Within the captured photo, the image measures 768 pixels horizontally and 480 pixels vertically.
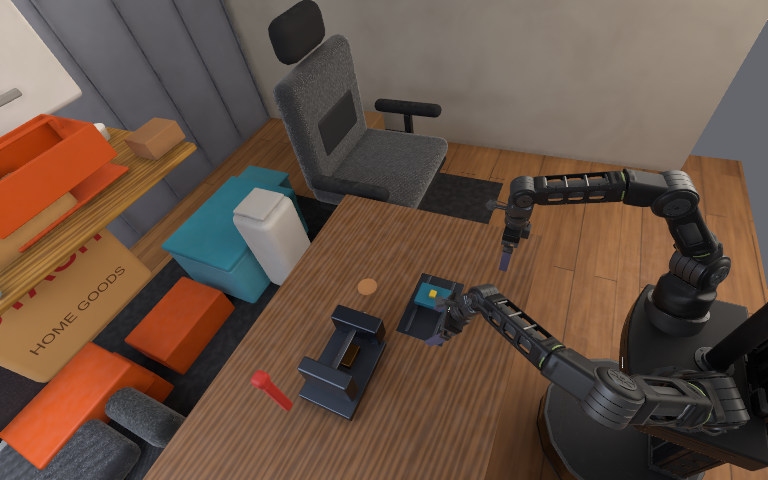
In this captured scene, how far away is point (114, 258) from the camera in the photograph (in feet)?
5.239

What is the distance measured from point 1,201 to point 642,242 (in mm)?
3176

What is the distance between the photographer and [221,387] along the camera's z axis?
1320 mm

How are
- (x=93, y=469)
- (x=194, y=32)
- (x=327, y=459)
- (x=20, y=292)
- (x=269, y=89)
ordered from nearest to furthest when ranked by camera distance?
(x=327, y=459), (x=20, y=292), (x=93, y=469), (x=194, y=32), (x=269, y=89)

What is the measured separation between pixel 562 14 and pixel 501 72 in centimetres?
52.0

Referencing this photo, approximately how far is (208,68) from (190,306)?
220.7 centimetres

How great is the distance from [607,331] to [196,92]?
11.926 ft

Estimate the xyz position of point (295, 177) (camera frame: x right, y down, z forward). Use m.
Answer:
(-0.809, -0.571, 3.391)

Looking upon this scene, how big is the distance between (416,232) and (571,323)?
115.3 centimetres

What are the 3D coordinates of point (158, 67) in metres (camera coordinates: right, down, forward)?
(-1.785, -1.366, 2.938)

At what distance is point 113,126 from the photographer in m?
2.743

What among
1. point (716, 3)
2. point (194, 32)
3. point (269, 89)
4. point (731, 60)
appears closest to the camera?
point (716, 3)

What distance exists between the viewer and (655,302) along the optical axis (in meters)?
1.127

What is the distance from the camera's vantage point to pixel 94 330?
5.219ft

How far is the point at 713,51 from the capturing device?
2.170m

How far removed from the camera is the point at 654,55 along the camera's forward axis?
2.301 meters

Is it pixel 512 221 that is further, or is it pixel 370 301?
pixel 370 301

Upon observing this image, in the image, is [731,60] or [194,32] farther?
[194,32]

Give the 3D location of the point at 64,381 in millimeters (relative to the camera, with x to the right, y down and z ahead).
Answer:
(-1580, 700, 1835)

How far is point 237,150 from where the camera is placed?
150.71 inches

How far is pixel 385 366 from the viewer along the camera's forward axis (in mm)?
1287

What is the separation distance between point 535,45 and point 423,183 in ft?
4.317
